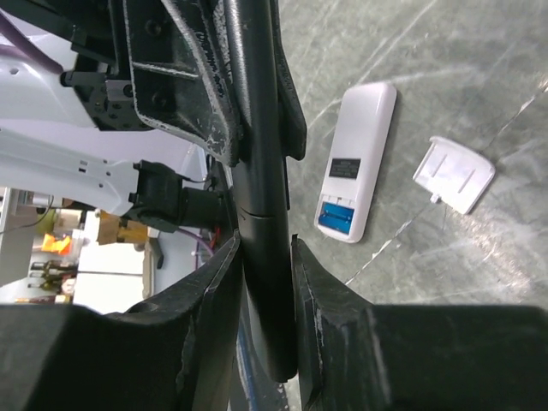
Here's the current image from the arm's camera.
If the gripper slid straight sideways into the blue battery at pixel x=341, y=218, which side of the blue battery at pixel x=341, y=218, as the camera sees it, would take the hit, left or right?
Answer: left
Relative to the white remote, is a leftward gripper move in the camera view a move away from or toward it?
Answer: away from
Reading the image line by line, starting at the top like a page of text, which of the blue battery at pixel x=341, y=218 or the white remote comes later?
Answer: the blue battery
